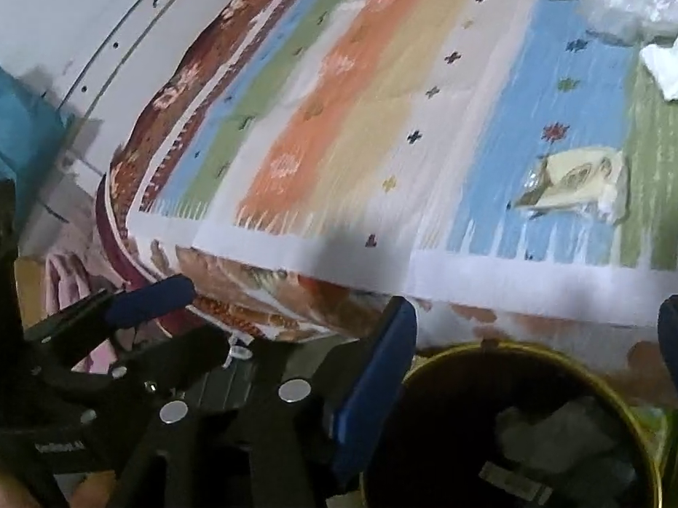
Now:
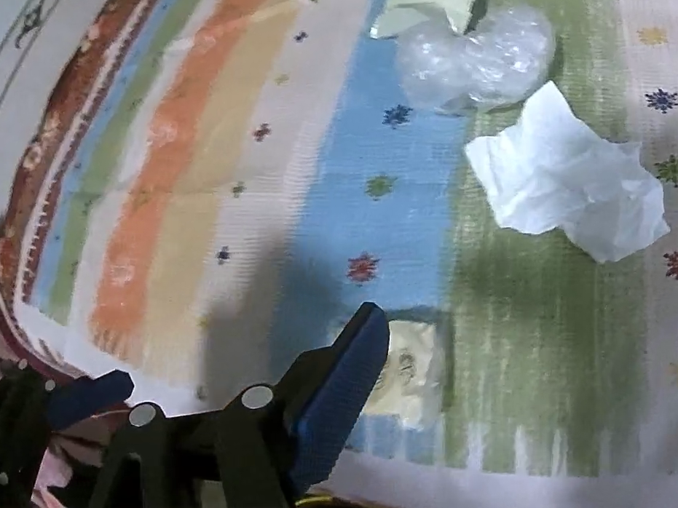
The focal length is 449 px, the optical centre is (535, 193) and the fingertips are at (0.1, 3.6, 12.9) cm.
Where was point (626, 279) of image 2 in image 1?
out of view
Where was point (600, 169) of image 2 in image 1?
out of view
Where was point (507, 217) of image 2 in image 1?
[673, 92]
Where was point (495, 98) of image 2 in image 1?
[660, 25]
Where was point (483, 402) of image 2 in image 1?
[654, 213]
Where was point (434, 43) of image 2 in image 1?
out of view
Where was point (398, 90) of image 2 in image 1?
[582, 23]
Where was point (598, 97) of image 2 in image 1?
out of view
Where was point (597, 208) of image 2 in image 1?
out of view
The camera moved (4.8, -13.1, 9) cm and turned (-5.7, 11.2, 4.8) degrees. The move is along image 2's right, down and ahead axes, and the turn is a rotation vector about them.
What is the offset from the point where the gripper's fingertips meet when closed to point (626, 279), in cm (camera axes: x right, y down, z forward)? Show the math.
Same point in image 1: out of view, so can't triangulate
Depth ≈ 23.7 cm
Right of the camera ≈ 4.9 cm
Down from the camera ≈ 4.7 cm
Offset = (right, down, depth) − fingertips = (4.9, 4.7, 23.7) − (0.1, 3.6, 12.9) = (4.8, 1.1, 10.8) cm
Would closing now pinch that exact spot? no
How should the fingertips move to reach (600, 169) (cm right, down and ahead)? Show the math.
Same point in image 1: out of view, so can't triangulate
Depth ≈ 24.3 cm
Right of the camera = (x − centre x) × depth ÷ focal length = (600 − 535) × 24.3 ÷ 449 = 3.5 cm
Down from the camera = (y − centre y) × depth ÷ focal length = (169 − 193) × 24.3 ÷ 449 = -1.3 cm
Offset = (right, down, depth) − fingertips = (3.5, -1.3, 24.3) − (0.1, 3.6, 12.9) = (3.4, -4.9, 11.4) cm
Would closing now pinch that exact spot? no
